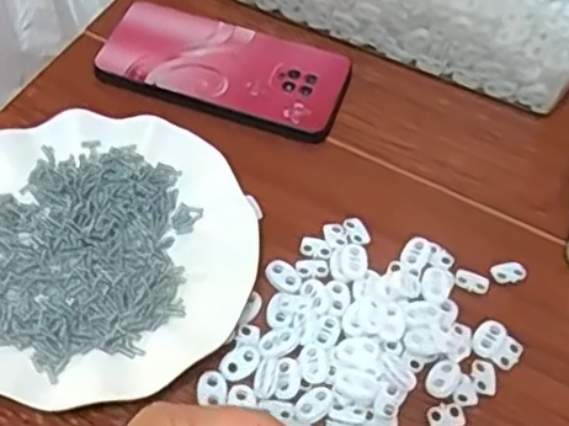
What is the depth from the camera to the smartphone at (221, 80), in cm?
51.8
